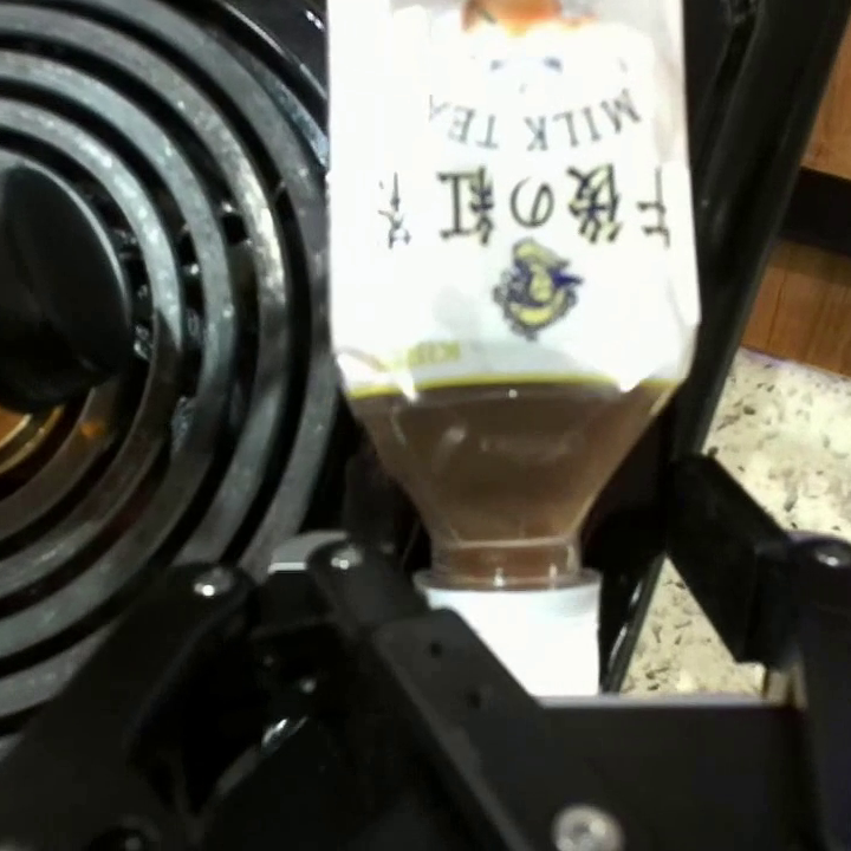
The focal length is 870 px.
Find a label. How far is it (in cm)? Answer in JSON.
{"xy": [513, 226], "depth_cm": 13.1}
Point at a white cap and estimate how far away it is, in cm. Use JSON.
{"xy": [534, 624], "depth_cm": 14.0}
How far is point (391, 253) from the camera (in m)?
0.134
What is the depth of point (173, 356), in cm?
18.7
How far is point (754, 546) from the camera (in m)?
0.136
